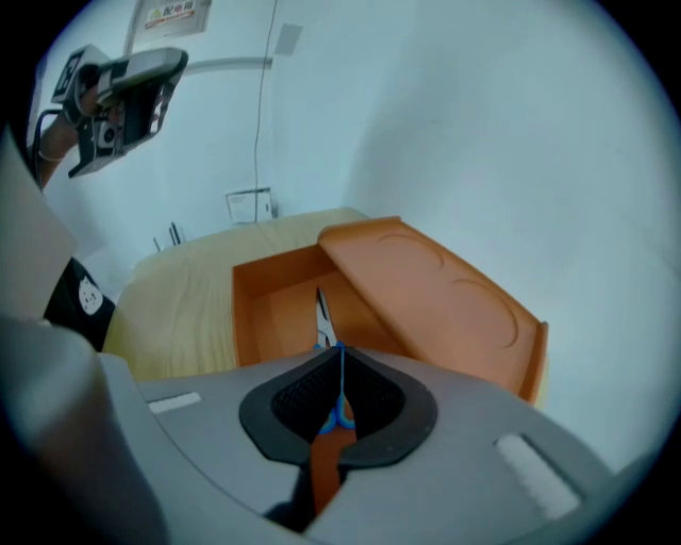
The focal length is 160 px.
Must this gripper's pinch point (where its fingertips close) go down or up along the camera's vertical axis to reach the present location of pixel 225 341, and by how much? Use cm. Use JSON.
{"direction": "down", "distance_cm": 2.7}

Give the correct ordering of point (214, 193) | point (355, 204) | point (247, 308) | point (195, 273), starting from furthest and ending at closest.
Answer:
point (214, 193)
point (355, 204)
point (195, 273)
point (247, 308)

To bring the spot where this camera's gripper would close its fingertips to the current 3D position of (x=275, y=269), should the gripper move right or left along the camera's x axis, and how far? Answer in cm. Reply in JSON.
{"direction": "left", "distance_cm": 7.3}

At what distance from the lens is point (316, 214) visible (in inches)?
16.89

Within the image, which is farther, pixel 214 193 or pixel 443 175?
pixel 214 193

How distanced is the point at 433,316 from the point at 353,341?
0.277ft

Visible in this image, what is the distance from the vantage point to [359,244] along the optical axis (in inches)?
7.36

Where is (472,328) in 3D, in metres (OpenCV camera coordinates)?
(0.111, 0.050, 0.108)

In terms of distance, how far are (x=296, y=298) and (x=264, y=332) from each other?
5.6cm

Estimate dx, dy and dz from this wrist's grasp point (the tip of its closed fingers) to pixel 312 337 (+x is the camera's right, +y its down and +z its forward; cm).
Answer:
(-2.4, 2.0, 5.4)

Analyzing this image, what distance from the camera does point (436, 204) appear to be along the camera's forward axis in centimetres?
26.8

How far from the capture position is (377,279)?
0.15m

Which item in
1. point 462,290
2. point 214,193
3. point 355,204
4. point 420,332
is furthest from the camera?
point 214,193

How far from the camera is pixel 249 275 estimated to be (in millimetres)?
171

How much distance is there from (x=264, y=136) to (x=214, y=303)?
106.2cm

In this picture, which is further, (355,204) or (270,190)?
(270,190)

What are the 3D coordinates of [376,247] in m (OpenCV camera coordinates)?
(0.041, -0.026, 0.185)

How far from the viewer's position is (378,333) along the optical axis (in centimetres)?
16.8

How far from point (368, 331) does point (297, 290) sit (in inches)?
4.10

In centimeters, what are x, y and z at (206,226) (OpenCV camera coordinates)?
(-92.1, -29.8, 88.8)

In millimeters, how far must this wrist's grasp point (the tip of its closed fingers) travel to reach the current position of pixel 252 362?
73

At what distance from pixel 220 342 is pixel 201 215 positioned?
113.3 centimetres

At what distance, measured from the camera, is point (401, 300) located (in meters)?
0.13

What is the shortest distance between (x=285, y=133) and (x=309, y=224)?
0.76m

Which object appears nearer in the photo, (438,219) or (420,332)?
(420,332)

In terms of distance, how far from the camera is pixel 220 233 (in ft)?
1.06

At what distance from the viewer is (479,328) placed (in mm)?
108
